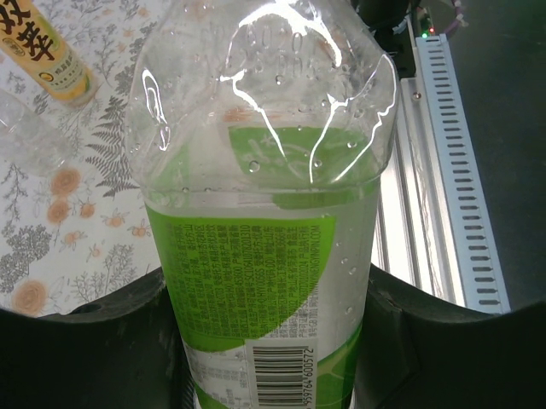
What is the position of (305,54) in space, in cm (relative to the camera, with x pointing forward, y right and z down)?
(6.6, 0.7, -3.0)

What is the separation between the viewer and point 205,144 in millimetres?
64

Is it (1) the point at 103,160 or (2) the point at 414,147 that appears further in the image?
(1) the point at 103,160

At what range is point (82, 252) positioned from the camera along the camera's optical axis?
39.1cm

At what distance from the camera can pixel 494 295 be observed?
328mm

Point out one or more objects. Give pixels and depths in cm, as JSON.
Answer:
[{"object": "yellow-orange bottle", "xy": [47, 47], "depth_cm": 39.3}, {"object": "colourless bottle", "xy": [26, 136], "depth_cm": 39.2}, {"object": "slotted aluminium rail", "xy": [435, 170], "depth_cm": 38.1}, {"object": "green-tinted bottle", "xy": [264, 256], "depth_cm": 6.7}]

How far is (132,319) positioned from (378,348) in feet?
0.19

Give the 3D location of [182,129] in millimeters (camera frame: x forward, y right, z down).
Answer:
(67, -17, -15)

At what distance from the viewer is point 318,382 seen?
84mm

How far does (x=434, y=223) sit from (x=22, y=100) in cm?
58.6

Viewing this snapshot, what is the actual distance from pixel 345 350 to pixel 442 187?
1.125ft

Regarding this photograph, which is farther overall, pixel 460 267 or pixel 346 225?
pixel 460 267

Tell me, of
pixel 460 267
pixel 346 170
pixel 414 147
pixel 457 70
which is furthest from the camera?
pixel 457 70

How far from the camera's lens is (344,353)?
0.276ft

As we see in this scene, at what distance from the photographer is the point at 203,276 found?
0.233 ft

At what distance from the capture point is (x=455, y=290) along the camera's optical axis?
0.33 metres

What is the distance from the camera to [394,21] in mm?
430

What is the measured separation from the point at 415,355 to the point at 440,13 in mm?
542
